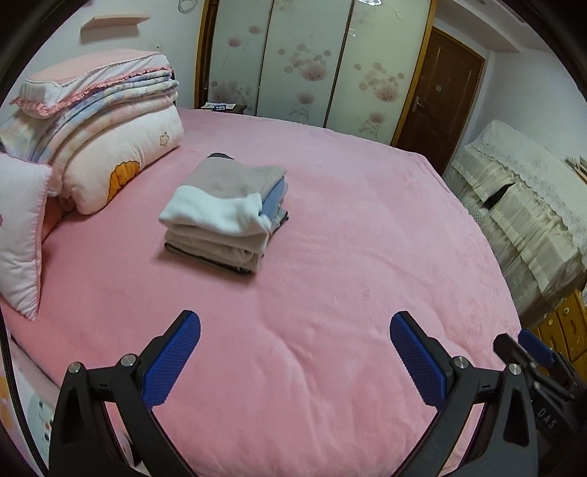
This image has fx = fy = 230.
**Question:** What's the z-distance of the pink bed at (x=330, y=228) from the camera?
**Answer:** about 61.8cm

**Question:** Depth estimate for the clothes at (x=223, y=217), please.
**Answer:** about 39.8cm

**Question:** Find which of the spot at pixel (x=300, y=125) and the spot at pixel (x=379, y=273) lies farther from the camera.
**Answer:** the spot at pixel (x=300, y=125)

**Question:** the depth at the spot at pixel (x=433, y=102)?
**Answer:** about 192.1cm

